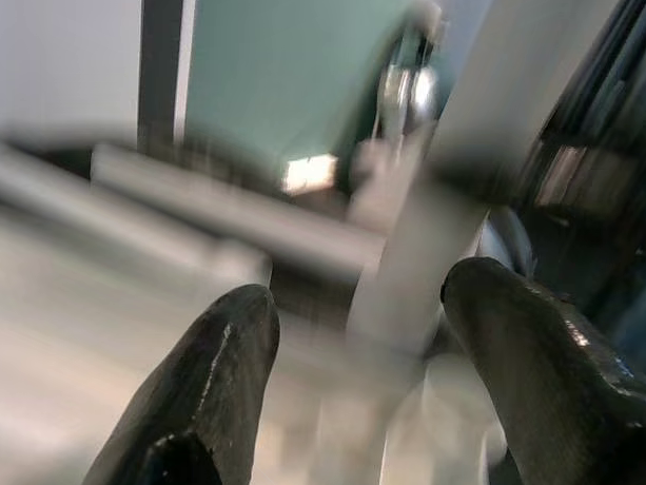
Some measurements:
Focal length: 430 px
What's the distance between the point at (605, 349) and the point at (199, 329)? [mm] Format: JSON
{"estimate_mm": 65}

Give me the depth of the point at (217, 311). [mm] Format: JSON
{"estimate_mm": 81}

depth of the point at (199, 329)
[mm] Format: JSON
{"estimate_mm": 76}

Estimate the true distance between the point at (484, 332) and the point at (217, 311). [mm] Format: JSON
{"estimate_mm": 52}

